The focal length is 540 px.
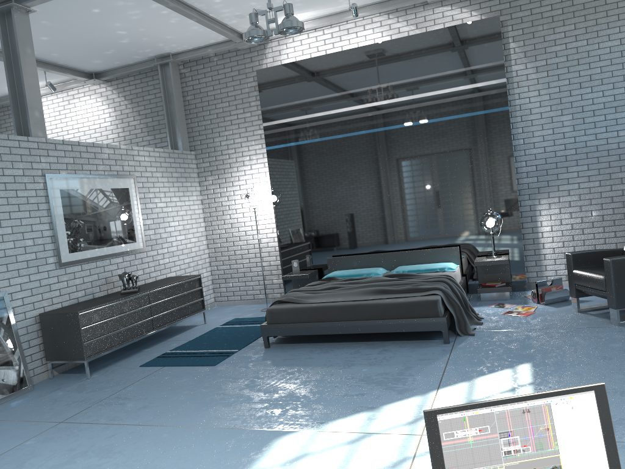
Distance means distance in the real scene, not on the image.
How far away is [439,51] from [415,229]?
2.35 metres

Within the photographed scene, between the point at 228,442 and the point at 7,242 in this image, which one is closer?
the point at 228,442

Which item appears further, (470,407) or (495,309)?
(495,309)

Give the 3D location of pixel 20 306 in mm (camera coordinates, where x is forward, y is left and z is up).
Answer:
(5353, 2889, -715)

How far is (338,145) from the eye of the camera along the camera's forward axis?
25.0 ft

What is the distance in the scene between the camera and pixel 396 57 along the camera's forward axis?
7.24 meters

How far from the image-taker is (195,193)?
27.9 ft

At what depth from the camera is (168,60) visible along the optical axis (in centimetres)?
822

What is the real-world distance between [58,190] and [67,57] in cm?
297

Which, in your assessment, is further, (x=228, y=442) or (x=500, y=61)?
(x=500, y=61)

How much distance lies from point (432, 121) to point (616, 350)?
3839mm

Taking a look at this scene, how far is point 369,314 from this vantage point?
5.29 m

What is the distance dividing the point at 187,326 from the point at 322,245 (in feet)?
7.23

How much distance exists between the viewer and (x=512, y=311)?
19.5 feet

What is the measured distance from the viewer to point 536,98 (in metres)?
6.84

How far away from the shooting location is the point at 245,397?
4.27 metres

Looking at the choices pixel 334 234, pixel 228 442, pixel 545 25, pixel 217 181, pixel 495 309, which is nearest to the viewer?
pixel 228 442

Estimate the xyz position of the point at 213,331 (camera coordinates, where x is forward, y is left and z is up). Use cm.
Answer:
(677, 124, -122)

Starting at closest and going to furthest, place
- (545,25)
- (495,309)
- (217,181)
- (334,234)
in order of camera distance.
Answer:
(495,309) < (545,25) < (334,234) < (217,181)

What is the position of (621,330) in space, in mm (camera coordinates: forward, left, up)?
(4794, -2738, -851)

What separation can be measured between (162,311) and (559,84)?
565 centimetres

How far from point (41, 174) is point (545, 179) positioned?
596 cm

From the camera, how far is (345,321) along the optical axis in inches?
210
